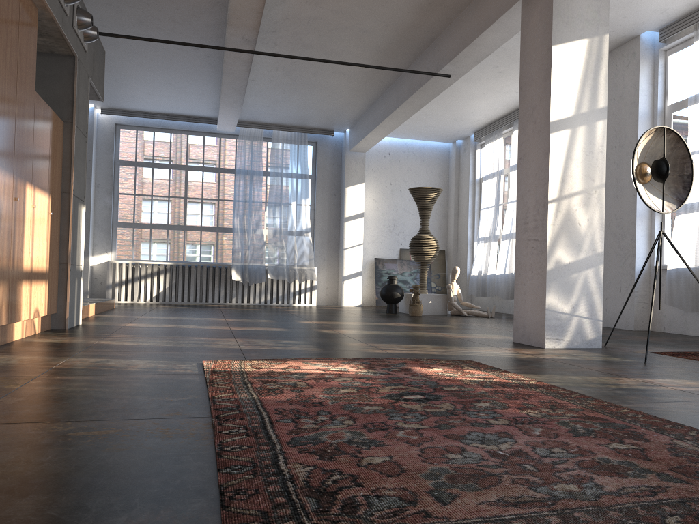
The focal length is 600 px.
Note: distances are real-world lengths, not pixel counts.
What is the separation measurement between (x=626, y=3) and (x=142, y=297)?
1012cm

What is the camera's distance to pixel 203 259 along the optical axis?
1311 centimetres

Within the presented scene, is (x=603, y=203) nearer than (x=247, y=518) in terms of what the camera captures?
No

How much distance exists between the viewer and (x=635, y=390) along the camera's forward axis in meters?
3.21

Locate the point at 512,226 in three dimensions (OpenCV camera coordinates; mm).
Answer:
(2659, -934, 11673)

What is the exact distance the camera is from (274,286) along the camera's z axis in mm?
13208

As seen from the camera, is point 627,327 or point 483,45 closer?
point 483,45

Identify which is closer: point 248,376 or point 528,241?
point 248,376

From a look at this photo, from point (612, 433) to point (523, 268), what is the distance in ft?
11.9

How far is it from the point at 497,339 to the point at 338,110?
24.3ft

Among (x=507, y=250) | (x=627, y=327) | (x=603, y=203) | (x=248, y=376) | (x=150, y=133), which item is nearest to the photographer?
(x=248, y=376)

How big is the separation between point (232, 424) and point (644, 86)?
785 centimetres

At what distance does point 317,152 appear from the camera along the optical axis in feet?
45.4

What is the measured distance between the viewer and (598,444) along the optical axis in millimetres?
2052

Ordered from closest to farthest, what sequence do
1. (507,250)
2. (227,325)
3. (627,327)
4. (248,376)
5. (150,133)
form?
(248,376) → (227,325) → (627,327) → (507,250) → (150,133)

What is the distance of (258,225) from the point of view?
43.2 feet

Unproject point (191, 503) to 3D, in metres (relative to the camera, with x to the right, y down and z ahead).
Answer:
(-0.43, 0.54, 1.43)

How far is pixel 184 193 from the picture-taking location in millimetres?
13013

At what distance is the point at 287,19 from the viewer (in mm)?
7929

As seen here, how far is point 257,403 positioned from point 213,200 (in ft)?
36.9

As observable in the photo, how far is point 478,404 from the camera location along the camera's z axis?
8.69 ft

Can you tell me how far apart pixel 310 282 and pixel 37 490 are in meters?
12.0

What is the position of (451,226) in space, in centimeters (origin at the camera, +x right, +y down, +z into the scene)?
(182, -116, 1446)
